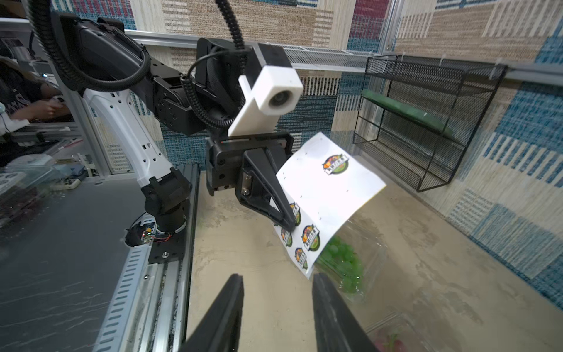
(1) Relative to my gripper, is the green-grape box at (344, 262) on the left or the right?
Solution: I'd say right.
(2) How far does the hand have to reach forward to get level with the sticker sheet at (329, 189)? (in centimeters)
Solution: Looks like 7.5 cm.
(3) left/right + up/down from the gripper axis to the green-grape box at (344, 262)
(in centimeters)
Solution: Go 13.6 cm right and 24.9 cm down.
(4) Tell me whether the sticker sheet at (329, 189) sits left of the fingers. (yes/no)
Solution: No
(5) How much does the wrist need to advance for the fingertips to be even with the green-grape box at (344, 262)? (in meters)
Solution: Estimated 0.231 m.
